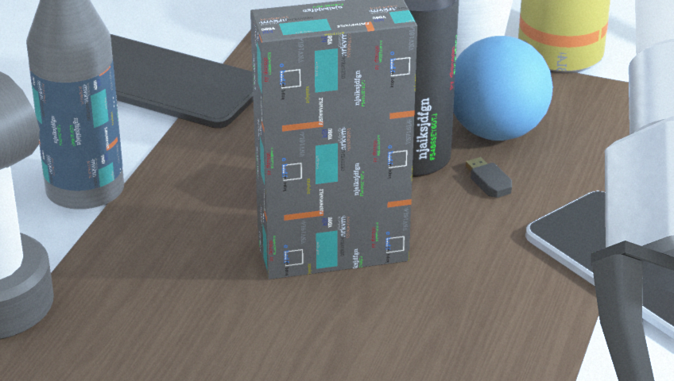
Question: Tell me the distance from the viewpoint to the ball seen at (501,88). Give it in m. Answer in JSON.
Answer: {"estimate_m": 1.056}

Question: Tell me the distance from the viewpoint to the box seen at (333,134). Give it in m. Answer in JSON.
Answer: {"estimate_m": 0.923}

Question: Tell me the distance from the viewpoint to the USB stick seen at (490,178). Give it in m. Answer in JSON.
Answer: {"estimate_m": 1.050}

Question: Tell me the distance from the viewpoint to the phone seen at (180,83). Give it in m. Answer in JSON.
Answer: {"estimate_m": 1.150}

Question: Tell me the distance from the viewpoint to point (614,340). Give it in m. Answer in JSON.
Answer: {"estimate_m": 0.618}

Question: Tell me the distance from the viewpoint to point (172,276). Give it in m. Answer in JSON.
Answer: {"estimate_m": 0.978}

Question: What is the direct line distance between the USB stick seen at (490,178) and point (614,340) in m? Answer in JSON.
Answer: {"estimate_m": 0.437}

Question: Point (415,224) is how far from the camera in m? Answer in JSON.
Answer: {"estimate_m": 1.023}

